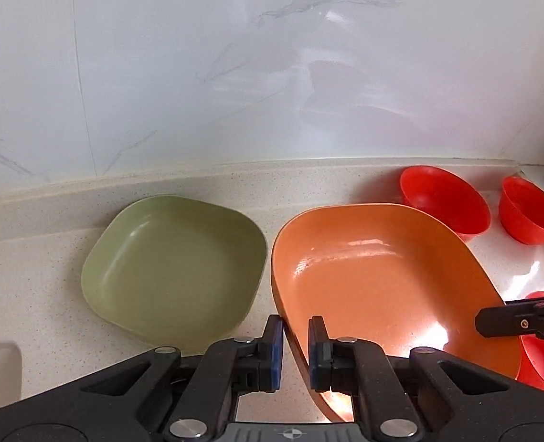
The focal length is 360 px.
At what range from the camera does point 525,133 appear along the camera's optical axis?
0.43 meters

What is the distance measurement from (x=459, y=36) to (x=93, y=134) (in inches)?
15.32

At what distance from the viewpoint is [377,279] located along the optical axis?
198mm

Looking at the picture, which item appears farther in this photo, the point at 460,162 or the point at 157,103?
the point at 460,162

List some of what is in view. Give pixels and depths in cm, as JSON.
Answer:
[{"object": "orange square plate", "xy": [376, 279], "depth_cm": 19.8}, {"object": "green square plate", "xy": [176, 269], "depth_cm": 29.7}]

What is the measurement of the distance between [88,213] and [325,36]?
280mm

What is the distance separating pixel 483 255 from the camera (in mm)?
353

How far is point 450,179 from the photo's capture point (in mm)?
382

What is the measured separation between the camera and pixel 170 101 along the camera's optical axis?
29.7 centimetres

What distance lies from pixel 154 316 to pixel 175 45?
0.22 m

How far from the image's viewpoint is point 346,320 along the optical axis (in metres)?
0.18

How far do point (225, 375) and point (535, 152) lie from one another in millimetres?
610

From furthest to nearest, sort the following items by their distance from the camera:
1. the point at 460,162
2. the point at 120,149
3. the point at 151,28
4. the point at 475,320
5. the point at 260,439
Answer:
the point at 460,162 > the point at 120,149 > the point at 151,28 > the point at 475,320 > the point at 260,439

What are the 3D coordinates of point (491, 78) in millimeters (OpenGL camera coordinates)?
(274, 187, -360)

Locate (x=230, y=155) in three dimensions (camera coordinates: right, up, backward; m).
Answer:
(-0.042, 0.067, -0.355)

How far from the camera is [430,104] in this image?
36.8 cm

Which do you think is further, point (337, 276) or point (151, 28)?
point (151, 28)

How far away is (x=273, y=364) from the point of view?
98mm
